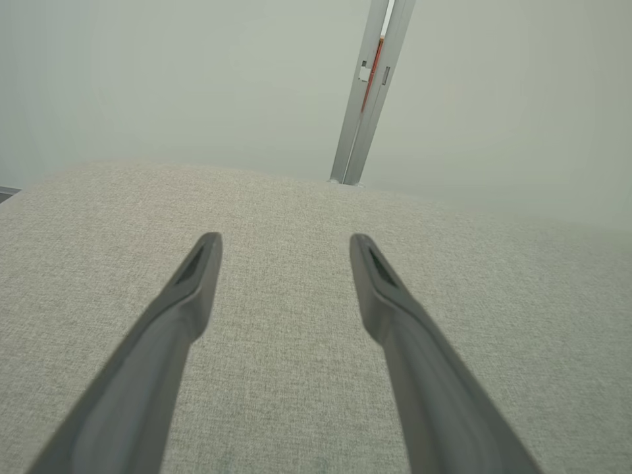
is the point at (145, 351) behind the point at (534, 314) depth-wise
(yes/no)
no
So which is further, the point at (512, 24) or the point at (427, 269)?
the point at (512, 24)
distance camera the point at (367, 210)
around 397 mm
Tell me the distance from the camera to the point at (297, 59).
around 632 mm
